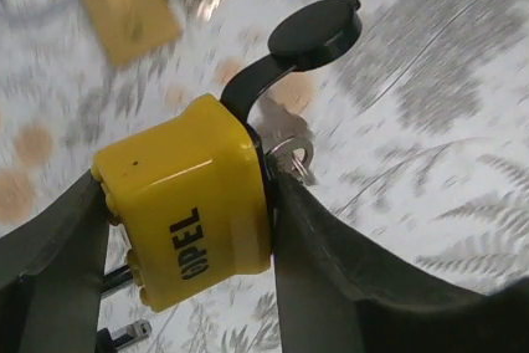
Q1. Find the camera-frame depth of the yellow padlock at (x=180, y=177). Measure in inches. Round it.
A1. Around 5 inches

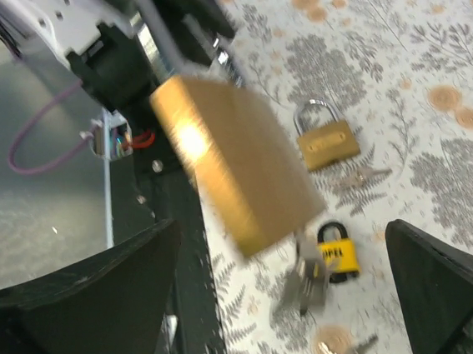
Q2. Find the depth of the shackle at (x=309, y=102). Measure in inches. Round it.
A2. Around 19 inches

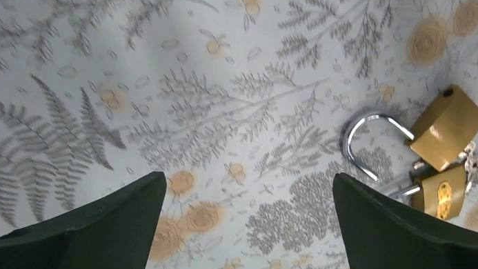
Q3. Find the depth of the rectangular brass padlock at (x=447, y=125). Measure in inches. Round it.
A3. Around 10 inches

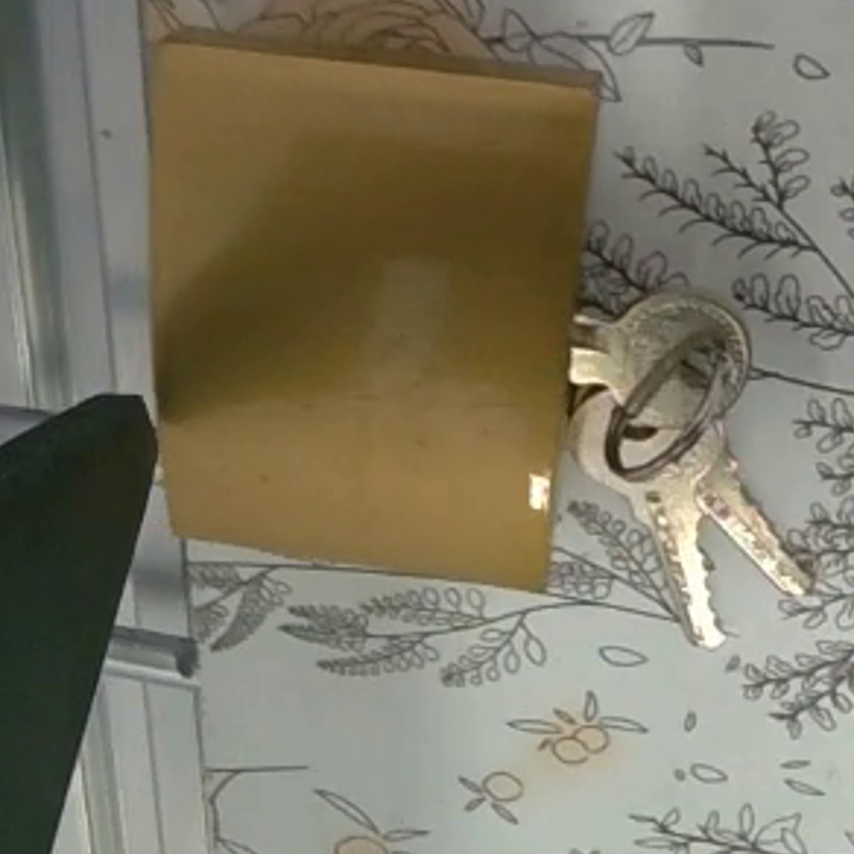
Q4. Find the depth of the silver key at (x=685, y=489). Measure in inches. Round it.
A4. Around 7 inches

